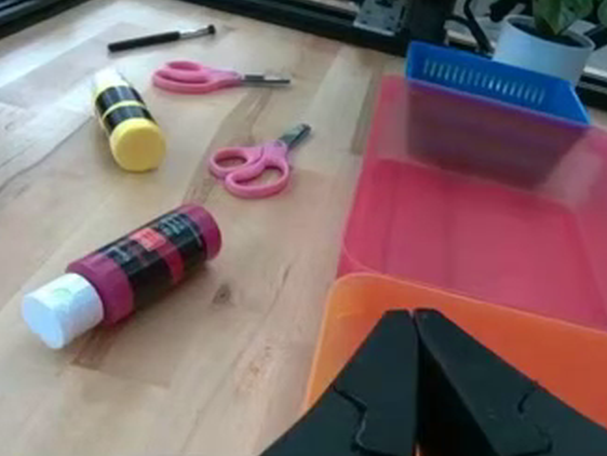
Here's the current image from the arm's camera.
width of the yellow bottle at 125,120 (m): 0.029
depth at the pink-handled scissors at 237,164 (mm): 432
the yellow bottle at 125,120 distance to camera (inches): 15.2
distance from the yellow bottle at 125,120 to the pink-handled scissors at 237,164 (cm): 8.2
